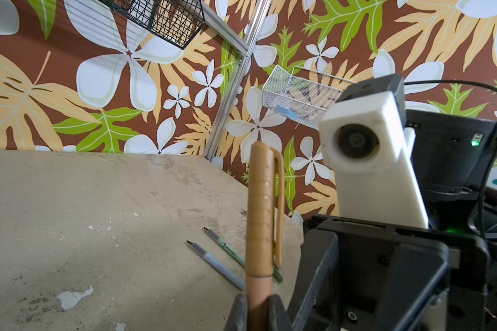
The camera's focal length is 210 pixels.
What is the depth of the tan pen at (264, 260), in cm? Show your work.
True span: about 1.7 cm
Edges: (245, 260), (281, 261)
Apparent span = sqrt((281 - 245)^2 + (261 - 260)^2) = 36 px
Distance from the camera = focal length * true span / apparent span = 210 * 1.7 / 36 = 9.9 cm
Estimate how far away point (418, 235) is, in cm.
12.2
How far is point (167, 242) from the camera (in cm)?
34.9
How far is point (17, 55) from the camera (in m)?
0.353
